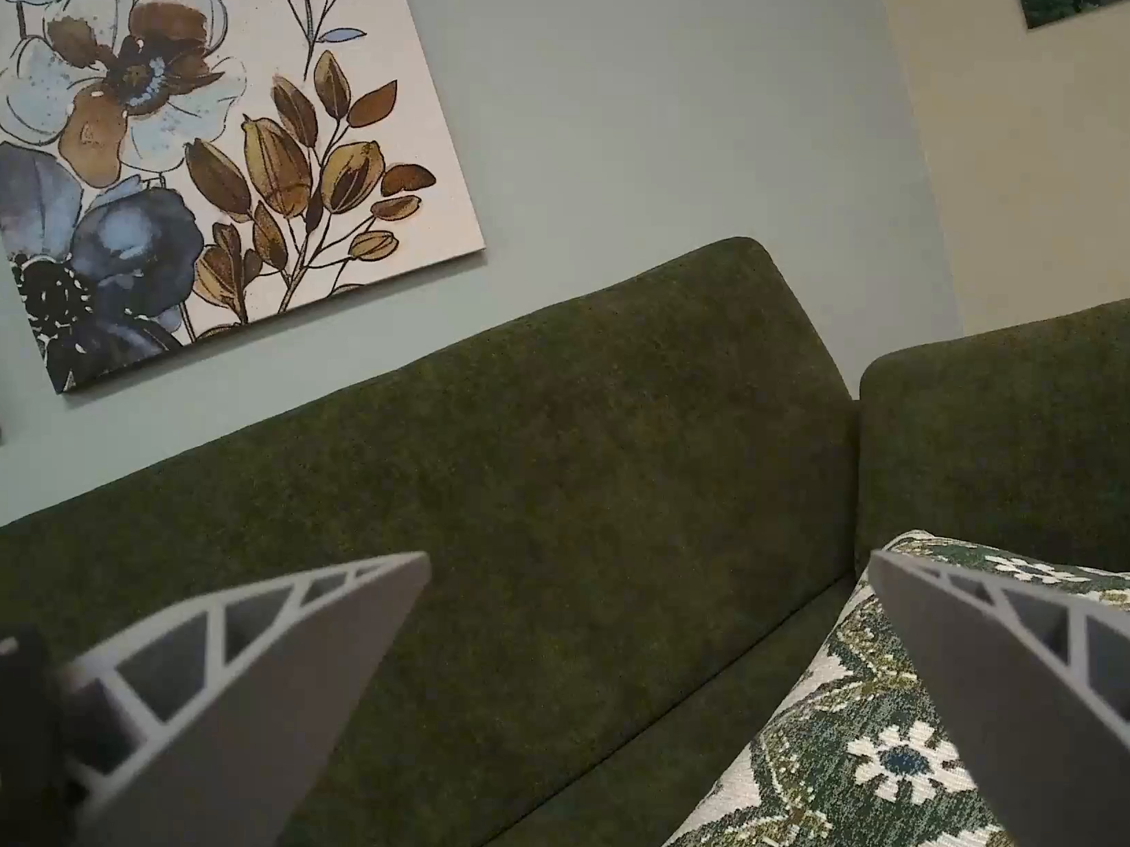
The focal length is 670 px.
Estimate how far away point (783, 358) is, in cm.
83.9
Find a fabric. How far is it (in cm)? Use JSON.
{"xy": [624, 468], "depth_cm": 70.1}
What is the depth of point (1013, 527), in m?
0.58
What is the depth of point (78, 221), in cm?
73.3
